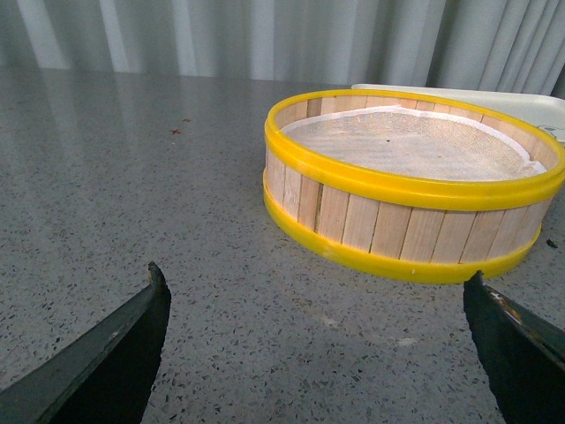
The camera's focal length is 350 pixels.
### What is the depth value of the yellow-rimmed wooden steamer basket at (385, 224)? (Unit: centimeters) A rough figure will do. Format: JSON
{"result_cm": 20}

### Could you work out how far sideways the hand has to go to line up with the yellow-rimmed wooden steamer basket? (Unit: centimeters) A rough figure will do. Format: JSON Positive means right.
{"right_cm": 5}

